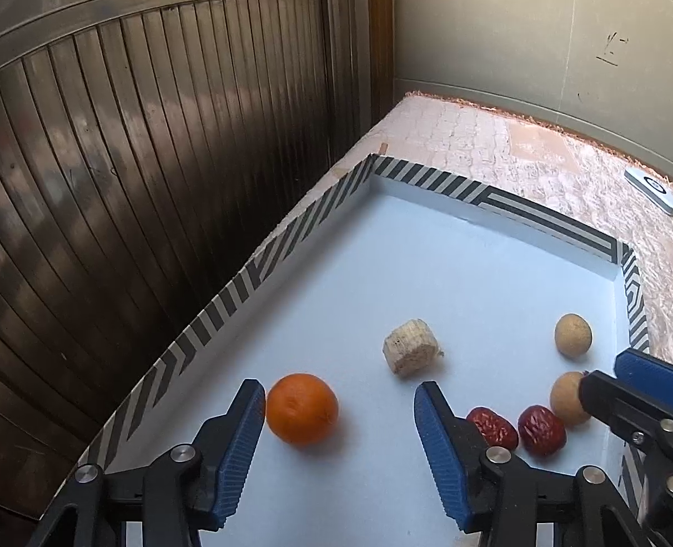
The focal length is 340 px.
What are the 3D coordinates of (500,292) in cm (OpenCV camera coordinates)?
(10.6, 1.1, 20.3)

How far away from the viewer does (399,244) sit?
0.781 ft

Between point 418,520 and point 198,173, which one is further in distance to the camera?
point 198,173

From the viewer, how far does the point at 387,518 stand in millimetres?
117

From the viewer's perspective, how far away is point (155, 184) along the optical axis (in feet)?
0.876

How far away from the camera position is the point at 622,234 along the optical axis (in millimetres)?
254

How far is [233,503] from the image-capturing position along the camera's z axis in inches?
2.73

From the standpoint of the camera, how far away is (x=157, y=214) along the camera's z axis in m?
0.279

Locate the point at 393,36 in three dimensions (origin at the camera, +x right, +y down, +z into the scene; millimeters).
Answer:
(123, -523, 613)

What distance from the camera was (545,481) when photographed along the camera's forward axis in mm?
62

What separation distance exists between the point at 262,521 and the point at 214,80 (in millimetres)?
365

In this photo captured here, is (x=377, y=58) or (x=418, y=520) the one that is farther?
(x=377, y=58)

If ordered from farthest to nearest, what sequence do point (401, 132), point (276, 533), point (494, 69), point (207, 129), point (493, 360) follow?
point (494, 69) > point (401, 132) > point (207, 129) > point (493, 360) > point (276, 533)

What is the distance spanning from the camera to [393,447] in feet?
0.461

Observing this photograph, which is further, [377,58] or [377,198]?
[377,58]

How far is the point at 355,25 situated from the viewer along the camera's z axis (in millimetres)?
528

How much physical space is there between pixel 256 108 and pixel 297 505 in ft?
1.314

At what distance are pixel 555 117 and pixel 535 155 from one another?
371 mm

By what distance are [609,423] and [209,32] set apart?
409mm

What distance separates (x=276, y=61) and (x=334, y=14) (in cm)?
18.5

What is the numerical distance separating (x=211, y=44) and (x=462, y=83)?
0.567m

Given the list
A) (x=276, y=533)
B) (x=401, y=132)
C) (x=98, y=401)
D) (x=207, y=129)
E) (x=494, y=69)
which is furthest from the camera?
(x=494, y=69)

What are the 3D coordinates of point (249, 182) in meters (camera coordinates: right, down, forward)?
(-0.107, -0.113, 0.403)
